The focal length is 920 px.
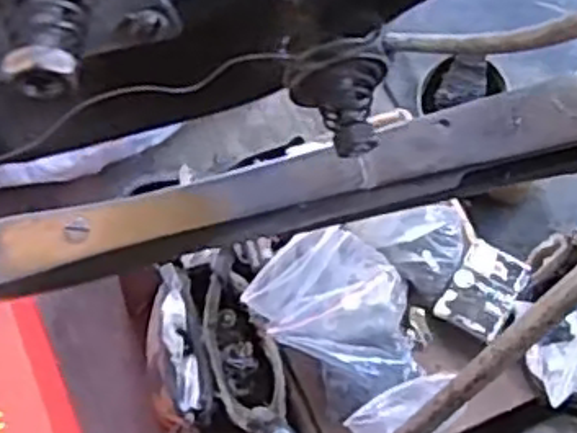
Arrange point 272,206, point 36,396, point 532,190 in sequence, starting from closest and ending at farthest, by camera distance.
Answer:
point 272,206 < point 36,396 < point 532,190

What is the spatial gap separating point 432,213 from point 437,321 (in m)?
0.078

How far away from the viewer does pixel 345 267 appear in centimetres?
61.5

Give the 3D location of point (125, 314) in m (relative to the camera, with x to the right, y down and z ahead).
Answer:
(-0.128, 0.078, 0.732)

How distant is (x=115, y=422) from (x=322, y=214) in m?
0.431

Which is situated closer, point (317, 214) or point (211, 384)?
point (317, 214)

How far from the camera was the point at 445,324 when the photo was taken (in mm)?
653

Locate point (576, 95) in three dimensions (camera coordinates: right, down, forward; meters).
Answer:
(0.101, -0.043, 0.319)

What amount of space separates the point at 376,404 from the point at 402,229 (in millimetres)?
132

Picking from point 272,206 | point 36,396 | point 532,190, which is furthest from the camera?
point 532,190

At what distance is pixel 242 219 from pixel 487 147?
88mm

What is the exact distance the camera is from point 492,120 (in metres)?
0.318

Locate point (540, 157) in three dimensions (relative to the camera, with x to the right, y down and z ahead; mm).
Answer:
(89, -21, 319)

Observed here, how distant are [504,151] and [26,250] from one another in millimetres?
164

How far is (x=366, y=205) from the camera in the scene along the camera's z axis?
31.7 cm

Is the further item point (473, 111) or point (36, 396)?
point (36, 396)

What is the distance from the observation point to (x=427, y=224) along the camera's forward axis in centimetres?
64.5

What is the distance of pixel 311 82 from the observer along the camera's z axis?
0.211 metres

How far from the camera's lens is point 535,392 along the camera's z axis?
24.85 inches

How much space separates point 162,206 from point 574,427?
0.434 m

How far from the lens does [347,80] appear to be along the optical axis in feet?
0.692

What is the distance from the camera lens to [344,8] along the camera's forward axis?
20.4cm

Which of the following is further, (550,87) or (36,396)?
(36,396)
